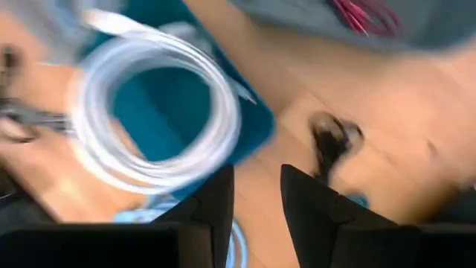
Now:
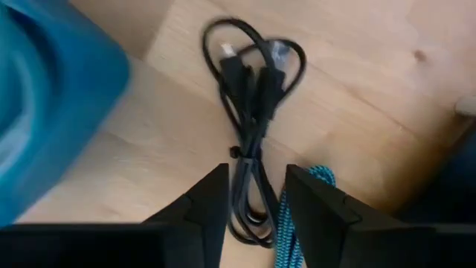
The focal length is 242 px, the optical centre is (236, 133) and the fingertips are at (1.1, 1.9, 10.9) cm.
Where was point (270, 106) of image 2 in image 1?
[338, 154]
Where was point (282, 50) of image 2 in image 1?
[351, 130]
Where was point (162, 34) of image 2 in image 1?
[292, 109]
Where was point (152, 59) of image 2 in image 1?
[284, 121]
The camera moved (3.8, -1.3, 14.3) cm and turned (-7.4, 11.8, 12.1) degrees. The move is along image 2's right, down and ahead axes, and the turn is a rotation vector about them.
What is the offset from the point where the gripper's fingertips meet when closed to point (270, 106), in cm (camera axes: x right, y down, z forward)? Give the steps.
Same point in image 1: (338, 154)
Lens distortion: small, but the parallax is too slight for a reliable depth
Estimated depth: about 13.5 cm
Right of the camera = (x - centre x) * depth / focal length = (270 - 236) * 13.5 / 242 = 1.9 cm
Down from the camera = (y - centre y) * depth / focal length = (106 - 133) * 13.5 / 242 = -1.5 cm
Offset = (right, down, depth) - fingertips = (1.9, -1.5, 13.5) - (1.1, 1.9, 10.9) = (0.8, -3.4, 2.6) cm
Between the fingers? no
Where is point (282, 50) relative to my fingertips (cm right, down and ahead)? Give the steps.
Same point in image 1: (351, 130)
Lens distortion: small
With the camera's turn undone = (351, 130) rotated by (7.4, -11.8, -12.1) degrees = (290, 82)
Disparity in y = 82 - 50 = 32 px
Pixels from centre = 82 - 133 = -51 px
Depth = (focal length * move down - pixels from centre * move ahead) / disparity = (242 * (-1.3) - (-51) * 14.3) / 32 = (-314.6 - (-729.3)) / 32 = 414.7 / 32 = 13.0 cm
Right of the camera = (x - centre x) * depth / focal length = (282 - 236) * 13.0 / 242 = 2.5 cm
Down from the camera = (y - centre y) * depth / focal length = (50 - 133) * 13.0 / 242 = -4.5 cm
Offset = (right, down, depth) - fingertips = (2.5, -4.5, 13.0) - (1.1, 1.9, 10.9) = (1.4, -6.4, 2.1) cm
Between the fingers? no
